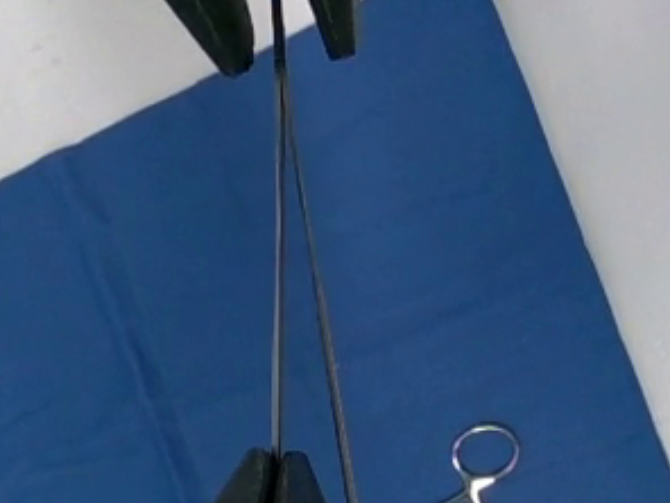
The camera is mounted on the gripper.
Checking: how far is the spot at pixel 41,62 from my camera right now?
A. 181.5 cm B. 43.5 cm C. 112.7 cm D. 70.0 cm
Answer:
B
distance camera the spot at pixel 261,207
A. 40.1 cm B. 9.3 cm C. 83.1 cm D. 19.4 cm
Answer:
A
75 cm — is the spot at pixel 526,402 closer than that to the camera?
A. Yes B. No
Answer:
A
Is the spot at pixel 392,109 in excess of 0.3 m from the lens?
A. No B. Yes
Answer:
B
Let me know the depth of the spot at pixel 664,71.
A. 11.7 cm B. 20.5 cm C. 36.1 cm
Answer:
C
